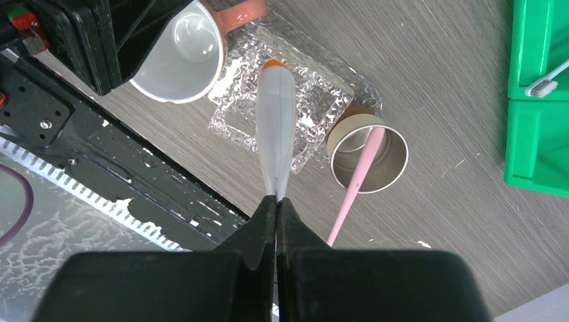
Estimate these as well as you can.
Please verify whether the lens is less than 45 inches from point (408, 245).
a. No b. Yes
b
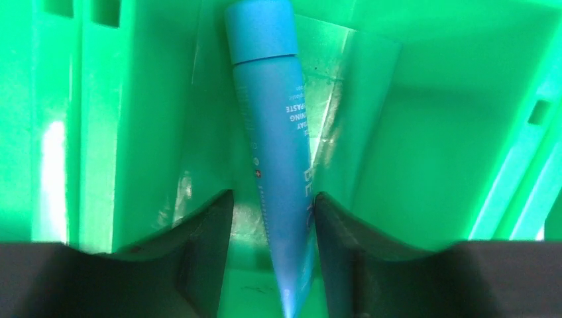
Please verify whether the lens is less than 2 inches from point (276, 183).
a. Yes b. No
b
